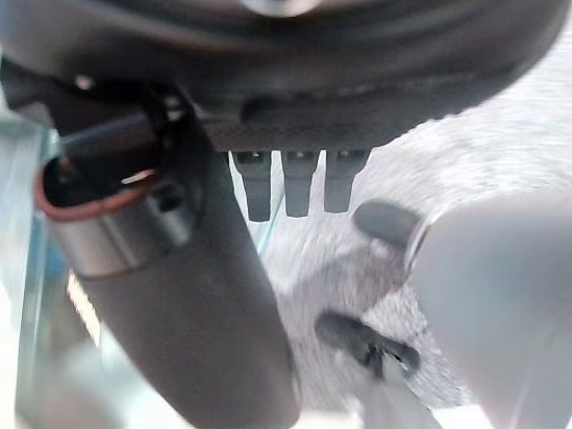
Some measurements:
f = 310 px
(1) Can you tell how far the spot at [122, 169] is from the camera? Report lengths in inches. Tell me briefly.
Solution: 2.4 inches from the camera.
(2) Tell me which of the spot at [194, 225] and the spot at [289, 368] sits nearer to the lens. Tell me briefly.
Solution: the spot at [194, 225]
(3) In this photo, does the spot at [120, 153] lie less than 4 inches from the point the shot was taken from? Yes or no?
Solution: yes
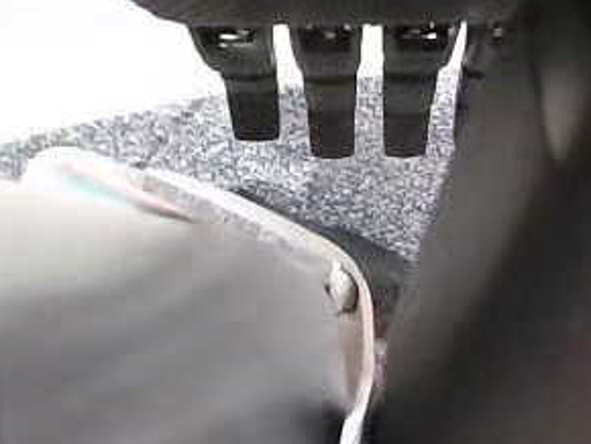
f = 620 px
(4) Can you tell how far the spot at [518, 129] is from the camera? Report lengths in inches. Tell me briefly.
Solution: 2.4 inches from the camera.
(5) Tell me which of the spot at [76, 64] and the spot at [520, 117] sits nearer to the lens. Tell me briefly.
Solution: the spot at [520, 117]
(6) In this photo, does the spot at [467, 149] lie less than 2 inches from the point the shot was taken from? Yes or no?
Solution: no
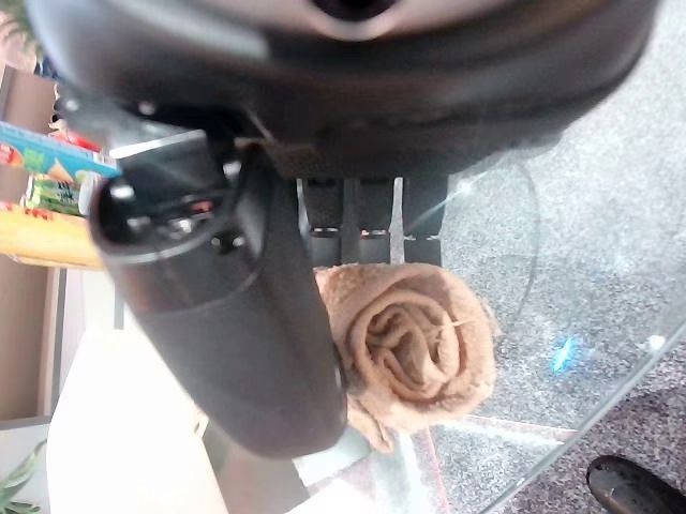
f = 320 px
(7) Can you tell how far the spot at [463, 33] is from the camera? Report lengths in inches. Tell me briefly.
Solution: 1.8 inches from the camera.
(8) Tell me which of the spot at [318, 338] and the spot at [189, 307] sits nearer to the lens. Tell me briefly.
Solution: the spot at [189, 307]
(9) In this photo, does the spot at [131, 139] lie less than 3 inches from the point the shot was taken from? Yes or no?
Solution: yes
